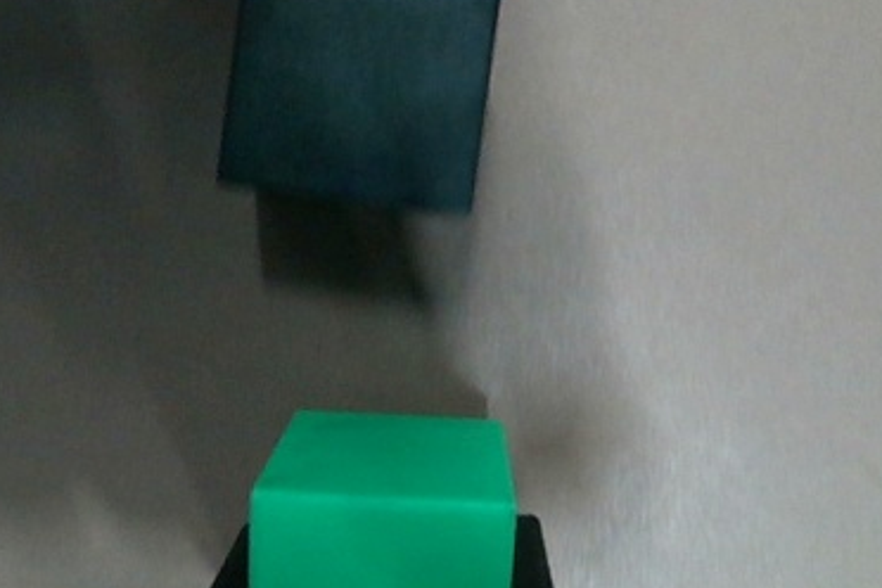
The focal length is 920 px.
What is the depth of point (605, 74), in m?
0.162
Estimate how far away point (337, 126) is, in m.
0.122
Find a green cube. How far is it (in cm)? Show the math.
Location: (382, 525)
Opposite edges: (249, 571), (509, 583)
Apparent size = √((509 − 249)² + (583 − 571)²) = 260 px
Real size ≈ 3.3 cm
Distance from the camera = focal length × real size ÷ apparent size = 920 × 3.3 ÷ 260 = 11.7 cm
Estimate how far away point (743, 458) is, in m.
0.165
